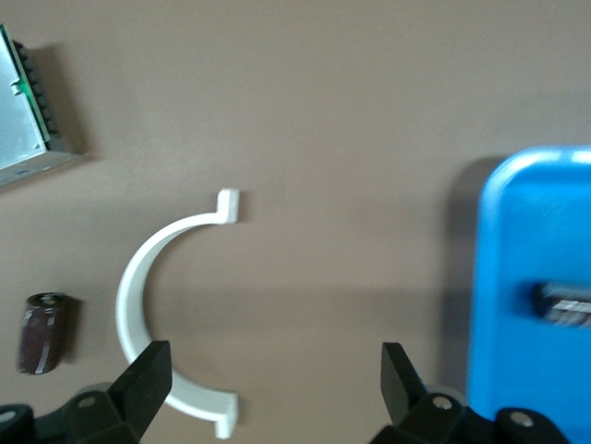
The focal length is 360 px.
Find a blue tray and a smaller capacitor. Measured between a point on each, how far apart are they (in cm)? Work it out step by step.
Blue tray: pixel (530, 363), depth ~ 27.6 cm
Smaller capacitor: pixel (46, 314), depth ~ 28.8 cm
Difference across the image ~ 38.7 cm
Depth difference = 28.8 - 27.6 = 1.2 cm
Total distance = sqrt(difference across the image**2 + depth difference**2) = sqrt(38.7**2 + 1.2**2) = 38.7 cm
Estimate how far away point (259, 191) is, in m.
0.284
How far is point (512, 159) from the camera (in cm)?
23.4
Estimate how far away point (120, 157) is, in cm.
29.2
